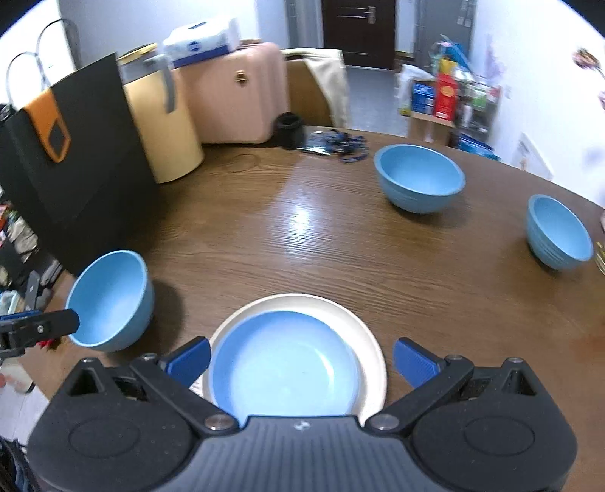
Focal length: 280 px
Operator: How much distance separates the camera from point (196, 69)? Give it in centimetres.
Robot: 46.1 centimeters
Operator: For this image, is point (349, 144) less than 30 centimeters away from the camera? Return a boolean.
Robot: false
Operator: Taking 20 centimeters as the threshold, is point (82, 284) beyond it from the camera? Return a boolean.
Robot: true
